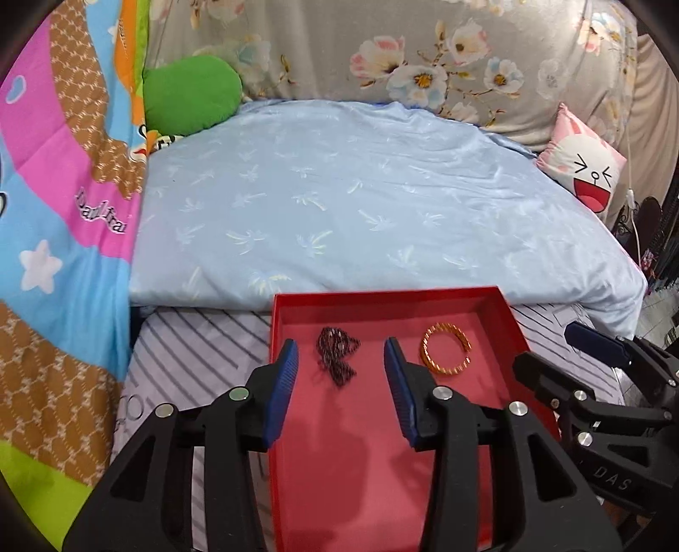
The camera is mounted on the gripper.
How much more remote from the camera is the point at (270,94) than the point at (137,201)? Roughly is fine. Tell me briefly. Around 423 mm, I think.
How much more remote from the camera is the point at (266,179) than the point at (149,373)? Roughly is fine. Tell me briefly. Around 182 mm, I think.
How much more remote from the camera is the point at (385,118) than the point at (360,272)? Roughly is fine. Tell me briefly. Around 423 mm, I think.
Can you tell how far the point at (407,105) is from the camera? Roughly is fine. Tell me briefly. Roughly 783 mm.
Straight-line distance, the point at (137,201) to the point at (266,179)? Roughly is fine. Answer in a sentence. That's roughly 210 mm.
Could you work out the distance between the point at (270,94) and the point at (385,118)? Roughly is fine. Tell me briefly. 401 mm or so.
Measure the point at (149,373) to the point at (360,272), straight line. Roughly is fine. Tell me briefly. Straight line: 248 mm.
